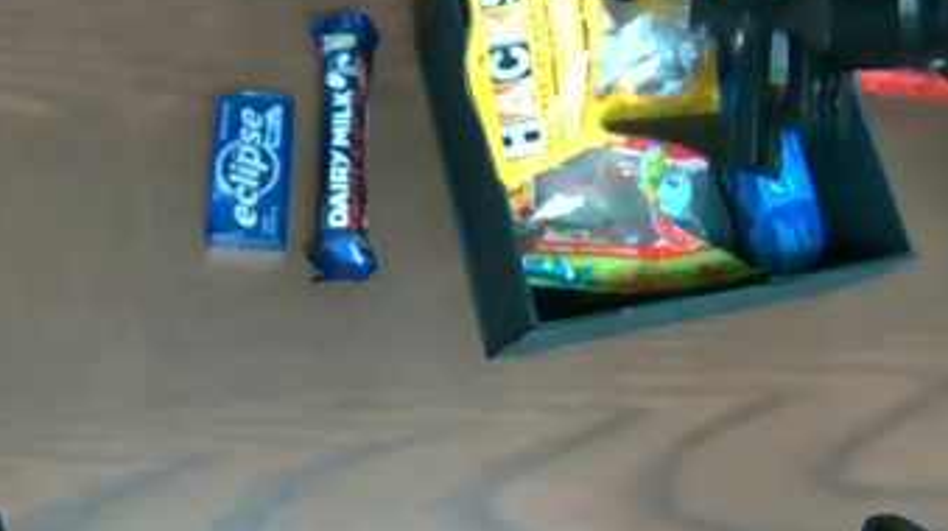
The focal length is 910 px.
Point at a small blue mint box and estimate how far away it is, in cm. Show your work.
Location: (255, 115)
Edges: (247, 247), (254, 93)
Apparent size = √((254 − 247)² + (247 − 93)²) = 154 px
Real size ≈ 8.0 cm
Distance from the camera = focal length × real size / apparent size = 910 × 8.0 / 154 = 47.3 cm
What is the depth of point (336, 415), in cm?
45.1
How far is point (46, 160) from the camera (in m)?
0.464
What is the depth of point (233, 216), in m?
0.447
